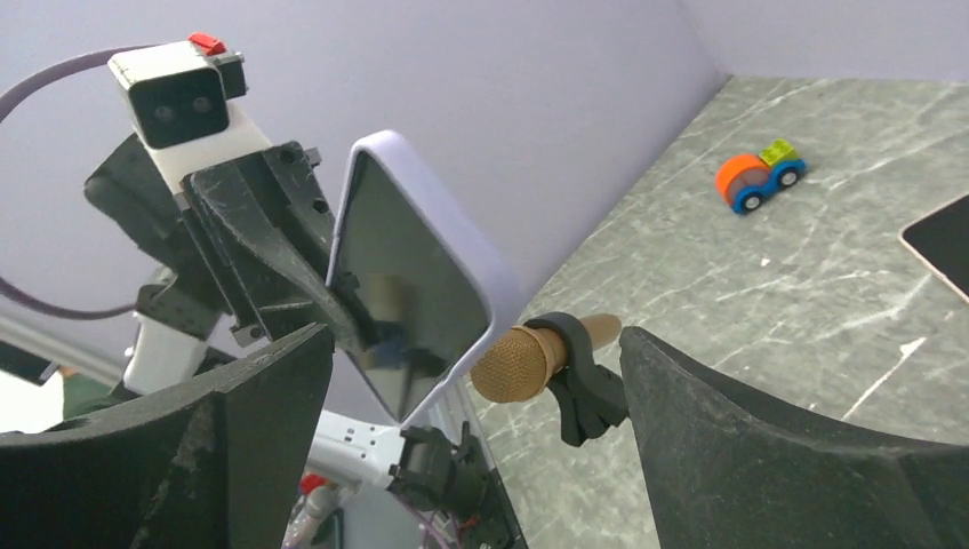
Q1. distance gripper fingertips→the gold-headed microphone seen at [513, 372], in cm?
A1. approximately 15.6 centimeters

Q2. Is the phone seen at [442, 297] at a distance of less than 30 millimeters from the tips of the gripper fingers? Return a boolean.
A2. true

